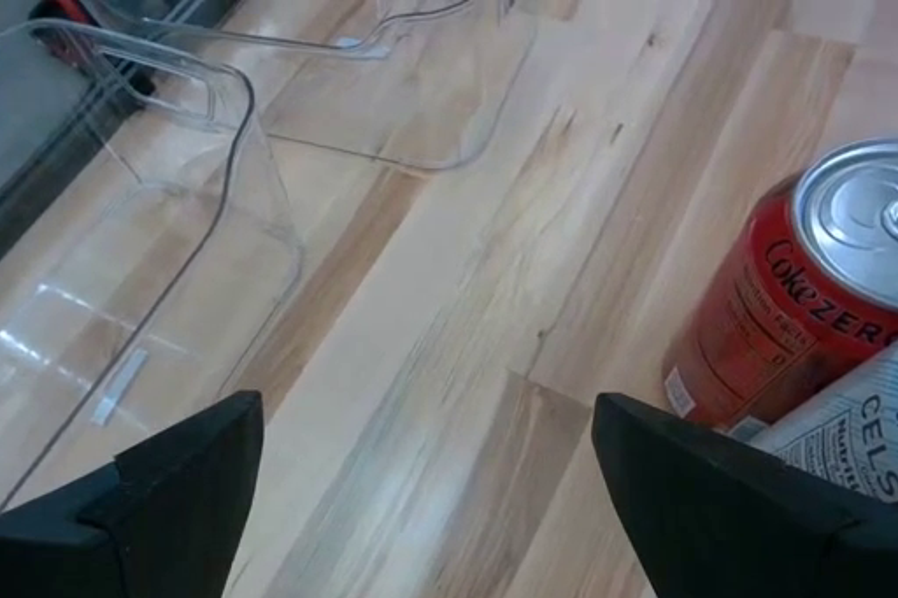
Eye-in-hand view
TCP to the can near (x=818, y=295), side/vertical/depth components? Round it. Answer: 10 cm right, 1 cm up, 4 cm forward
